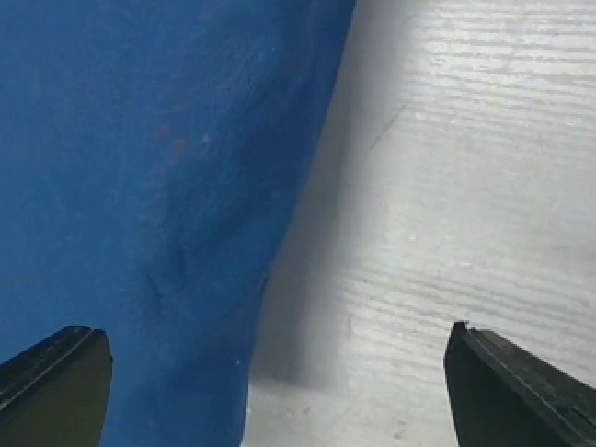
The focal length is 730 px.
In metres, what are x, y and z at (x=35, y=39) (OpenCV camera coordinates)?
(-0.086, -0.060, 0.236)

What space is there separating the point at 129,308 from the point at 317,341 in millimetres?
74

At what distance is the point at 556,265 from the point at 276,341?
10.5 centimetres

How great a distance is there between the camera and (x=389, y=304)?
0.815 feet

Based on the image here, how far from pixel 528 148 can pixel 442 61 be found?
3.8 cm

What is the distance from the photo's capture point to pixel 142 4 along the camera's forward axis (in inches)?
8.40

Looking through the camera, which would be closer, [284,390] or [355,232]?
[355,232]

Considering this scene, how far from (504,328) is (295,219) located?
81 millimetres

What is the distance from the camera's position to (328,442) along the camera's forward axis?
267mm

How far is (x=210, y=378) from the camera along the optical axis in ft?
0.739

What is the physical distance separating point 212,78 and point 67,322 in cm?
9.6

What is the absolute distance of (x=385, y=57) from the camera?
237mm

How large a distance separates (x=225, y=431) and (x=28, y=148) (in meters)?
0.116

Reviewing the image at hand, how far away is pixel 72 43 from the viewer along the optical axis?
23.0 centimetres

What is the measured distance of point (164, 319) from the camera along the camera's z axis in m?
0.218

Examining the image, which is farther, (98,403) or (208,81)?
(208,81)

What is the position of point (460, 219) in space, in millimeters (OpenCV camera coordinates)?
(52, -1, 233)

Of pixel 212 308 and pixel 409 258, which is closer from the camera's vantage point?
pixel 212 308

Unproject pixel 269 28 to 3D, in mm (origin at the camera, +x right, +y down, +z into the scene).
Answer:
(-8, -53, 198)

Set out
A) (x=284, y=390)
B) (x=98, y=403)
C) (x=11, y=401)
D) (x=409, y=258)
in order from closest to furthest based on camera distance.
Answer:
(x=11, y=401) < (x=98, y=403) < (x=409, y=258) < (x=284, y=390)

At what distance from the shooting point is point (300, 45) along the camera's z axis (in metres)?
0.205

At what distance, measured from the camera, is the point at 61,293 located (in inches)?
9.37

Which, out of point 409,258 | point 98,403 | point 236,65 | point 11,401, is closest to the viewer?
point 11,401
